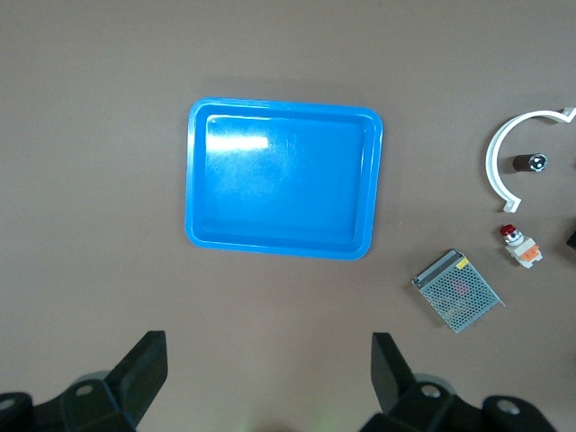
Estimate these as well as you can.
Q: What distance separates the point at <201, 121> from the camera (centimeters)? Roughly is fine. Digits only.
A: 62
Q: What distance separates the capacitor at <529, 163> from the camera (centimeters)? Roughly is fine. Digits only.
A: 58
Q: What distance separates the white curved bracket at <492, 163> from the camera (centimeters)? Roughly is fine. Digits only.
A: 60
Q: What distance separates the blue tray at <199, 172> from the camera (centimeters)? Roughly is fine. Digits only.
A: 63
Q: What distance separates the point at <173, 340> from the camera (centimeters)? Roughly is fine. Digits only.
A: 69
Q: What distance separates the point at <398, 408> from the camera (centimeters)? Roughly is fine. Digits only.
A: 10
